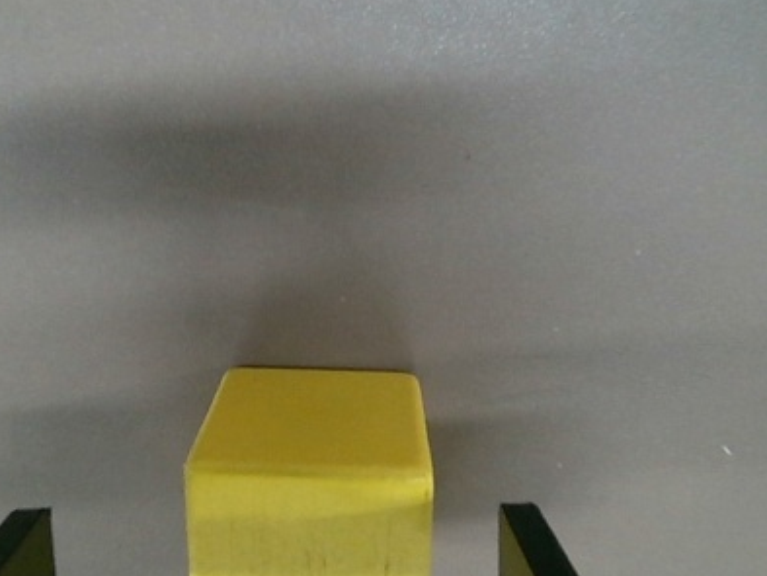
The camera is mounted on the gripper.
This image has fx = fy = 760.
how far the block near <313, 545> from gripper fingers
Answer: 16 mm
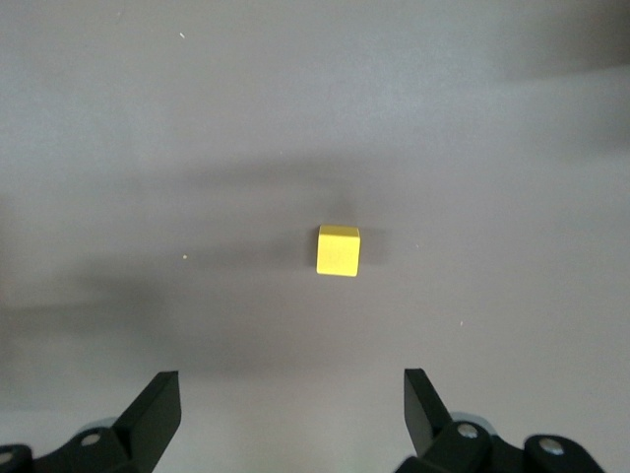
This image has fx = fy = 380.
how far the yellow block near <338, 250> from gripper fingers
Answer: 297 mm
